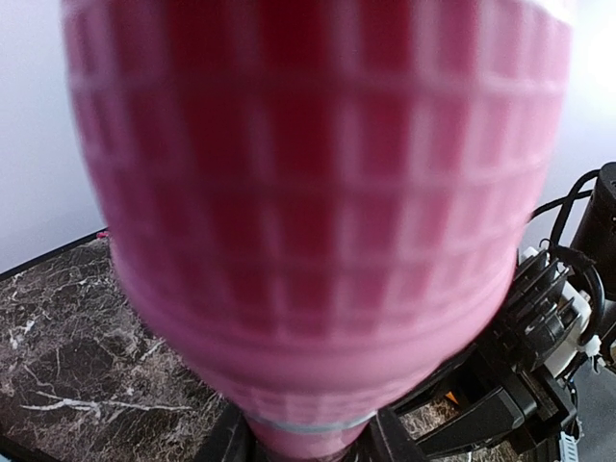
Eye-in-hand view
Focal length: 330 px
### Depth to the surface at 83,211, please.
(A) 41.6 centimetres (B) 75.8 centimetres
A

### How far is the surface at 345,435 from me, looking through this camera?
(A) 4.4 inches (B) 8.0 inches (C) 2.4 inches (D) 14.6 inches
C

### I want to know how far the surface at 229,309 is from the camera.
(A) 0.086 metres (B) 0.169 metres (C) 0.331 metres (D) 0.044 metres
D

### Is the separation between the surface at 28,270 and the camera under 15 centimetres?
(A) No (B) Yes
A

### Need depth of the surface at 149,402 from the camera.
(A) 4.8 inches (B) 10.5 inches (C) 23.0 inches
B

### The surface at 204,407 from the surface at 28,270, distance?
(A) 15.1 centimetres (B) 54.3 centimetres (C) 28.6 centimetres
C

